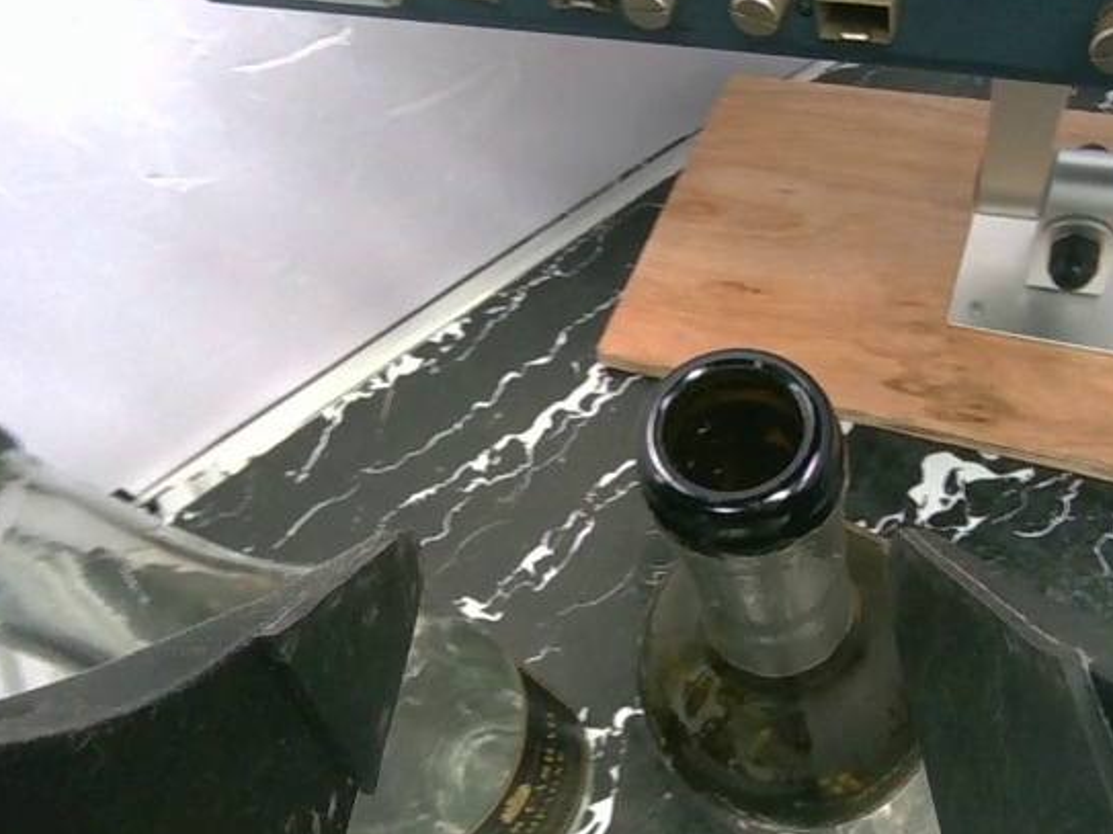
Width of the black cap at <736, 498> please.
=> About 2.7 cm
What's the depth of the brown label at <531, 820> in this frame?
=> About 31.1 cm
